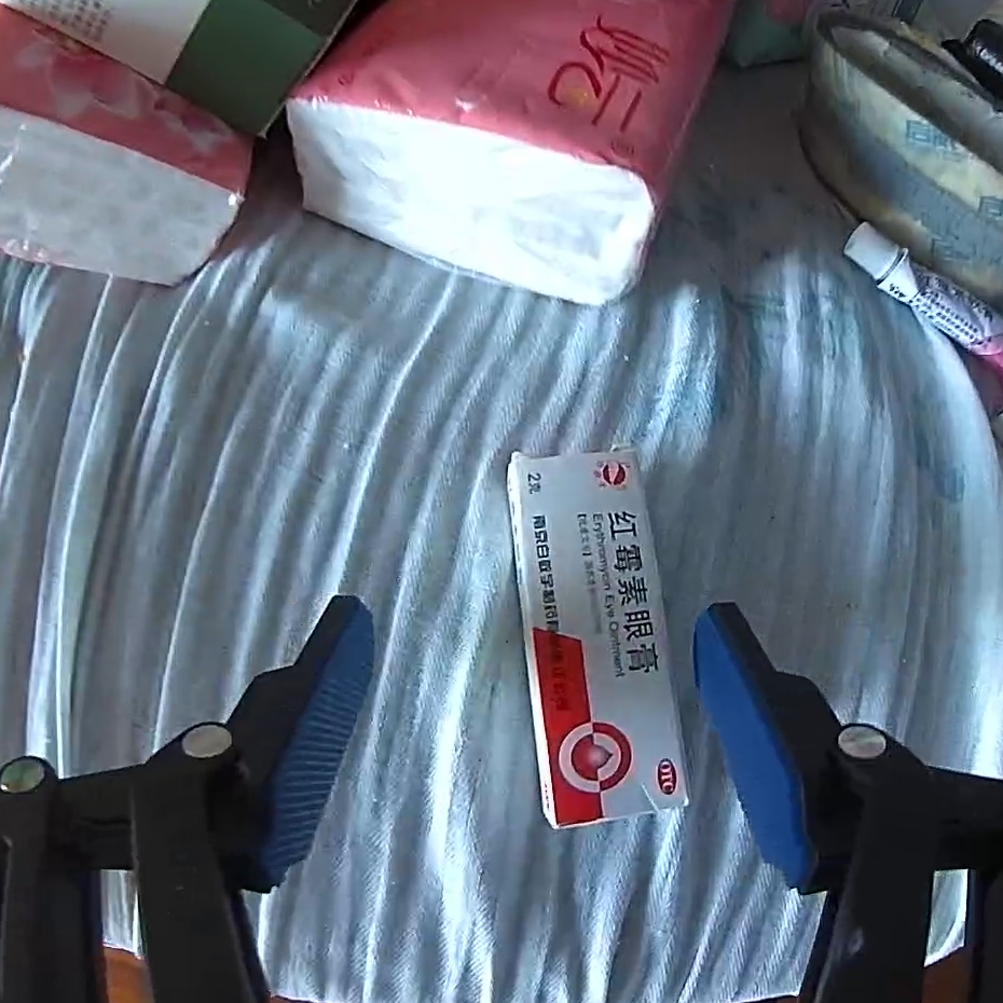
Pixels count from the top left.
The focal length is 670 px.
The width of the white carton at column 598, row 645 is 3.0 cm.
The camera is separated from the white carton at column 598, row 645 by 13.3 cm.
